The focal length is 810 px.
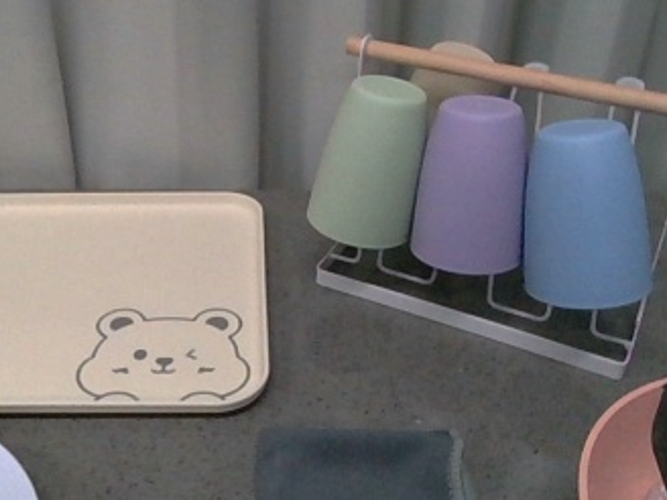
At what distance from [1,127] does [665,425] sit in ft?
2.314

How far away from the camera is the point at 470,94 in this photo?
590 millimetres

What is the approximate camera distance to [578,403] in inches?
21.67

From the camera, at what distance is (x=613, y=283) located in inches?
20.94

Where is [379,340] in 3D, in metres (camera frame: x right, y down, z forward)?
(0.032, 0.065, 0.595)

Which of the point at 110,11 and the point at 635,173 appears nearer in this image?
the point at 635,173

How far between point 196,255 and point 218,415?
0.192m

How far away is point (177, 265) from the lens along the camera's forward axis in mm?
662

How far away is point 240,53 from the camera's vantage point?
0.709 meters

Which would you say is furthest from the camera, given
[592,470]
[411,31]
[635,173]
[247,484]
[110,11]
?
[411,31]

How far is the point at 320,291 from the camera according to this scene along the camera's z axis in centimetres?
64.4

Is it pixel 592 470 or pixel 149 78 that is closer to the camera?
pixel 592 470

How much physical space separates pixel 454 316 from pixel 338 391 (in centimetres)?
11.8

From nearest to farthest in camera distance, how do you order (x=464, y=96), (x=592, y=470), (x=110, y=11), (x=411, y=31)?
(x=592, y=470)
(x=464, y=96)
(x=110, y=11)
(x=411, y=31)

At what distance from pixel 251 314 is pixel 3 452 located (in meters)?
0.222

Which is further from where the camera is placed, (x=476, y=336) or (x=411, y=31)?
(x=411, y=31)

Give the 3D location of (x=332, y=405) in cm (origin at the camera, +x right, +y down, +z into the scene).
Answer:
(-0.2, 10.1, 53.3)

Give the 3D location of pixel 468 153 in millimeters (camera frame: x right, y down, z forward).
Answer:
(86, -63, 537)

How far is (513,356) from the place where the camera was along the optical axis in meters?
0.589

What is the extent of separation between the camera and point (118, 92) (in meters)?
0.711

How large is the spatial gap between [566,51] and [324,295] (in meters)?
0.327

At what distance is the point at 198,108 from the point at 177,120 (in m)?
0.022

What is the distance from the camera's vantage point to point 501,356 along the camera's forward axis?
588mm
